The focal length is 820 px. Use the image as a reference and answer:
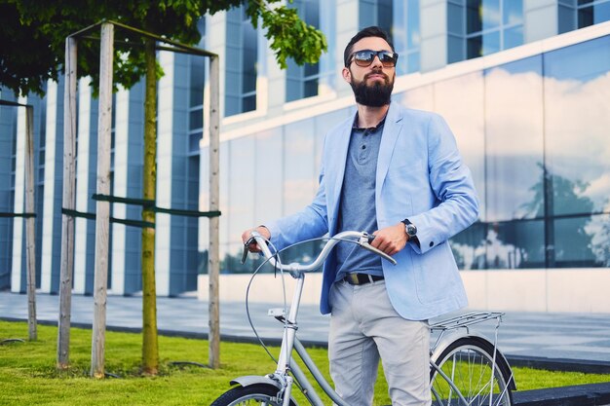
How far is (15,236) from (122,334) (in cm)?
3490

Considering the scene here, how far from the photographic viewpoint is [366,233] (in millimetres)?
3135

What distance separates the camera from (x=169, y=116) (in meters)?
37.5

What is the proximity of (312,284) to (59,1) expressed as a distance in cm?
2138

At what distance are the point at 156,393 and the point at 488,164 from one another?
58.5 feet

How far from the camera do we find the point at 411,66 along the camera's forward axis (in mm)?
26906

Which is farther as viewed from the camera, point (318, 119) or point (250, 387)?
point (318, 119)

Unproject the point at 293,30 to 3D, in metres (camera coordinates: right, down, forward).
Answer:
(-0.13, -1.96, 9.33)

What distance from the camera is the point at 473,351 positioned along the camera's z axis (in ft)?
13.0

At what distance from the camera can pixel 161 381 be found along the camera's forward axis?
7625 mm

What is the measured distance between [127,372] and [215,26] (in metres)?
28.7

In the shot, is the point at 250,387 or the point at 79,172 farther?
the point at 79,172

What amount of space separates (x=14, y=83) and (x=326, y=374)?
19.8 feet

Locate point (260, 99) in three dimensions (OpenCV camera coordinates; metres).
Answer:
(-1.79, -4.16, 33.03)

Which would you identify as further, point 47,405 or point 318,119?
point 318,119

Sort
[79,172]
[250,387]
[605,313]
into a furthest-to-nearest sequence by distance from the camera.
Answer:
1. [79,172]
2. [605,313]
3. [250,387]

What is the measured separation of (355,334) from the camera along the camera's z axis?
352 cm

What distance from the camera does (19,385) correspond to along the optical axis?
7.12 m

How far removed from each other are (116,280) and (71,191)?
1293 inches

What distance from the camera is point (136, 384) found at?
7.33 m

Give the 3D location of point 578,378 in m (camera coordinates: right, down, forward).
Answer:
(2.68, 1.72, 8.02)

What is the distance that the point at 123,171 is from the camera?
39938mm

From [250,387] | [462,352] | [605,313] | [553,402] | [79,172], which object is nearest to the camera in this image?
[250,387]
